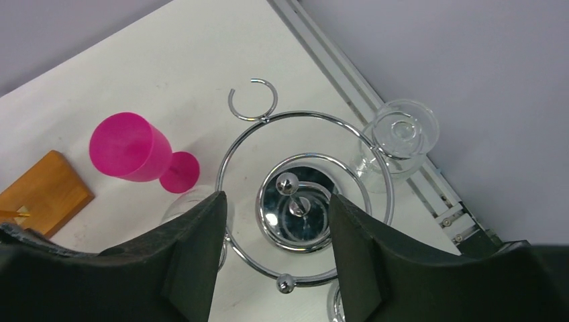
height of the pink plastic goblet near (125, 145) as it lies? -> 166 millimetres
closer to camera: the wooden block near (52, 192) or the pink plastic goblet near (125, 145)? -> the pink plastic goblet
